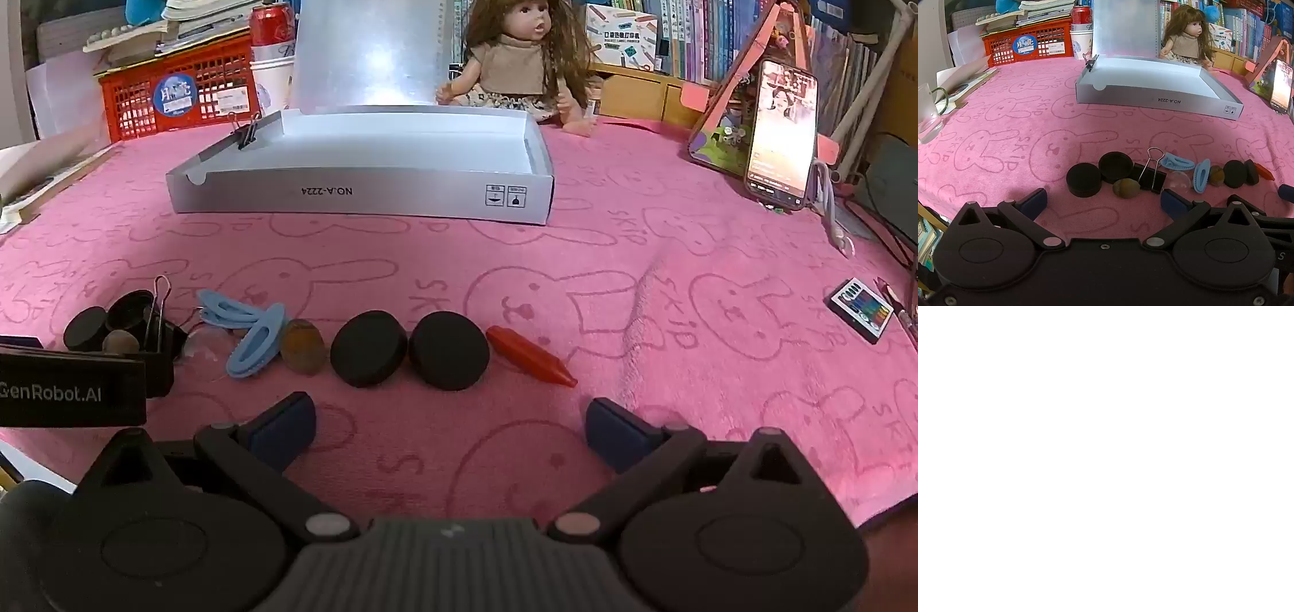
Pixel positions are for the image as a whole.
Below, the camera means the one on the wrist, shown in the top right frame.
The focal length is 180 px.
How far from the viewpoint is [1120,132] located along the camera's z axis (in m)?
0.227

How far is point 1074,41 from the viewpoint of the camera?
478 millimetres

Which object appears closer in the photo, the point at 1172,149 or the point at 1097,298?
the point at 1097,298

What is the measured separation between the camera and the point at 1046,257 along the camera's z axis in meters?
0.051

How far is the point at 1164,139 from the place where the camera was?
0.219m

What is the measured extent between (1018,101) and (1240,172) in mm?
370

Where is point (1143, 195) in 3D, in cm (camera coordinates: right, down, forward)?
(3.7, 4.5, 16.0)

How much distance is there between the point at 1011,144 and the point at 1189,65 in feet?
1.545

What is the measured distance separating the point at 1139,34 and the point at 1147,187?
0.530 metres

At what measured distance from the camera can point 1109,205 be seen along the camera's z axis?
152 mm

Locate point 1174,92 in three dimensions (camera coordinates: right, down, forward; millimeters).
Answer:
(108, -85, 247)

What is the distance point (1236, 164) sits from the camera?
0.539 feet

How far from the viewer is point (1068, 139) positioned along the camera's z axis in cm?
21.4

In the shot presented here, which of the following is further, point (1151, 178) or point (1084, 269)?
point (1151, 178)

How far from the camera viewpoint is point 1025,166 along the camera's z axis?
0.183m

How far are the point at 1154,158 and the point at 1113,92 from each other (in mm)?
125

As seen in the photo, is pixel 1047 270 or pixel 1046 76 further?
pixel 1046 76
